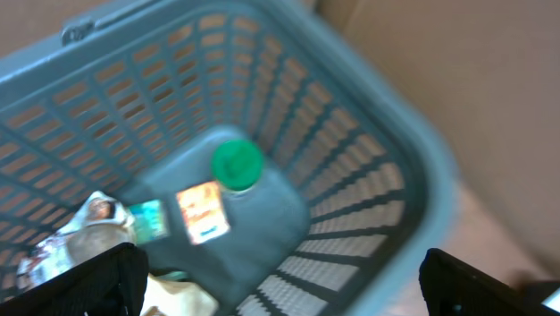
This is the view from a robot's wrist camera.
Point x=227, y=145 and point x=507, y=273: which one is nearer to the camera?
point x=227, y=145

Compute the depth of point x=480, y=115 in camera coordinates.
47.4 cm

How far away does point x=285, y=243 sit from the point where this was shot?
43.0 cm

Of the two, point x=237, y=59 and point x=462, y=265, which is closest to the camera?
point x=462, y=265

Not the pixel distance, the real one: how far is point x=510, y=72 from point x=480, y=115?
8.6 cm

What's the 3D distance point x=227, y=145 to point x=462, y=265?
33.1 cm

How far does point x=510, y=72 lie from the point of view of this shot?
40.5 cm

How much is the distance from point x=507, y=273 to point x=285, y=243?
41.2 cm

